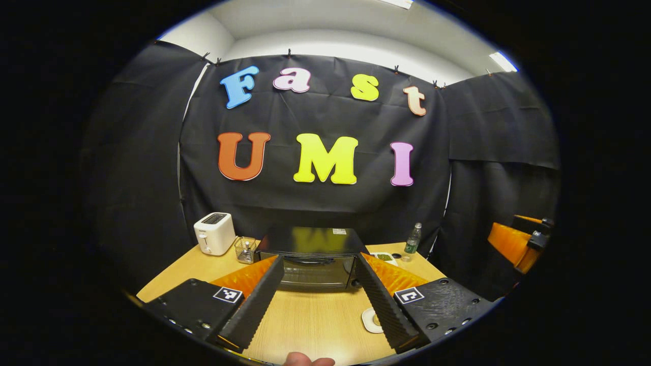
Prompt: The point at (435, 254) is how far from the camera? [inches] Leave out the unit.
Response: 35.6

Prompt: what is distance of the white toaster at (214, 233) to the camera
[inches] Leave out the unit.
Response: 20.2

Prompt: Do you think the black electric oven at (315, 243) or the point at (244, 233) is closer to the camera?
Response: black electric oven at (315, 243)

Prompt: Depth to the point at (390, 84), please. [inches] Leave out the unit.
Response: 33.6

Prompt: Looking at this photo, is the point at (240, 280) farther from the camera than the point at (262, 71)?
Response: no

Prompt: Please verify whether the lens is less than 17 inches from the point at (344, 219).
Response: no

Prompt: Give the depth of the point at (236, 81) relative to the camera. [inches] Leave out the unit.
Response: 28.3

